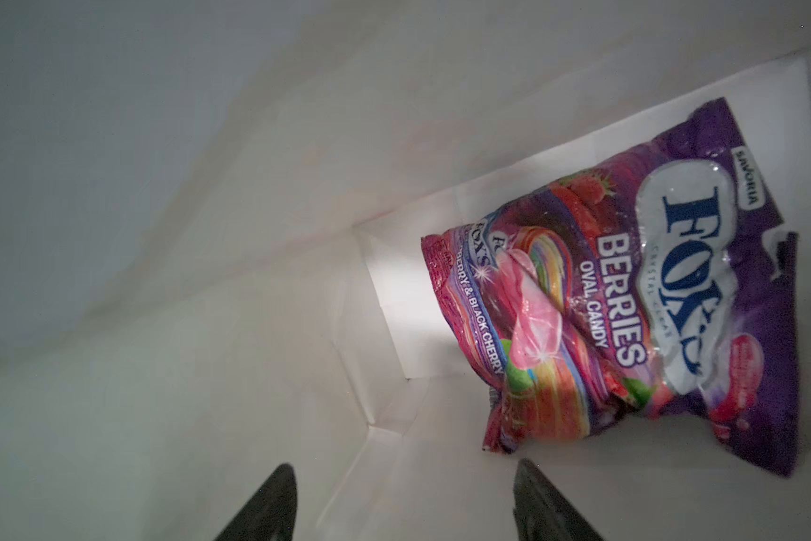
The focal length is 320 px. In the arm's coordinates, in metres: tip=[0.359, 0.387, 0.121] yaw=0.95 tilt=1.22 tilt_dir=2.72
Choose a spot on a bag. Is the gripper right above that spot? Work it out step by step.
Bag: pixel (616, 291)
Going straight down, the gripper lands at: (491, 523)
Error right in the image ≈ 0.086 m
Error up in the image ≈ 0.069 m
Image right, in the arm's axes = (cos(yaw), sin(yaw)) = (cos(0.95), sin(0.95)) = (0.582, 0.813)
Image up, in the arm's axes = (-sin(yaw), cos(yaw)) = (-0.813, 0.582)
Move = error right × image right + error up × image up = 0.086 × (0.582, 0.813) + 0.069 × (-0.813, 0.582) = (-0.006, 0.110) m
New position = tip + move = (0.359, 0.387) + (-0.006, 0.110) = (0.353, 0.497) m
Length of the move = √((-0.006)² + 0.110²) = 0.110 m
Lined up (within 0.02 m)? 0.110 ≥ 0.02, so no
